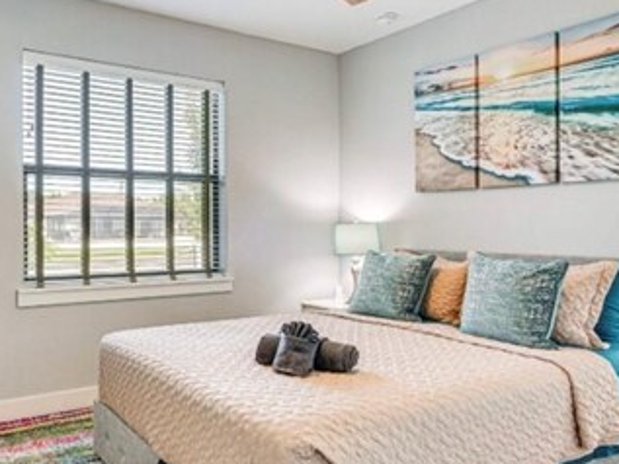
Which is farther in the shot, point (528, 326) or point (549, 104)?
point (549, 104)

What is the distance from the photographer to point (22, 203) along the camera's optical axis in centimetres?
347

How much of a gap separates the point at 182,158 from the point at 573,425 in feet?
9.68

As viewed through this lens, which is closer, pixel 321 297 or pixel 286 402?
pixel 286 402

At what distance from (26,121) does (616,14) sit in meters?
3.42

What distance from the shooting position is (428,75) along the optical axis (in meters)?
4.21

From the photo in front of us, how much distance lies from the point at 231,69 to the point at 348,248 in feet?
5.39

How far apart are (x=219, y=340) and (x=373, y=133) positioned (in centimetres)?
253

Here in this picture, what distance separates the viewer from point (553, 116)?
3.47 m

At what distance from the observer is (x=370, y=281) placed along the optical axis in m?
3.59

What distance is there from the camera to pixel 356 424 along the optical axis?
1.76m

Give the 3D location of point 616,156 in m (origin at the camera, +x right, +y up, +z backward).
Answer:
(1.61, 0.40, -3.24)

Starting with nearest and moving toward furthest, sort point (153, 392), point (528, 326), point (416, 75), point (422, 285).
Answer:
point (153, 392), point (528, 326), point (422, 285), point (416, 75)

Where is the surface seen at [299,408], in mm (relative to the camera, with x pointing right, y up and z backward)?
(-35, -534, -1829)

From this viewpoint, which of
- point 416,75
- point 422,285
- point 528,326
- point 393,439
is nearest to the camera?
point 393,439

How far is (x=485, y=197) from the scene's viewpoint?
3.93 meters

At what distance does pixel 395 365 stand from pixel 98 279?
89.9 inches

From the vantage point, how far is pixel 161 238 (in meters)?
4.15

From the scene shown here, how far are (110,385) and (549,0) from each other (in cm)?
320

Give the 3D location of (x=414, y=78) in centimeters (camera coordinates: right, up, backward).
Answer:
(76, 112, -432)

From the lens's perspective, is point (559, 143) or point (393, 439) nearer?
point (393, 439)

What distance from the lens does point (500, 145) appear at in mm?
3771

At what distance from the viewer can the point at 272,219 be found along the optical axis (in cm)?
462
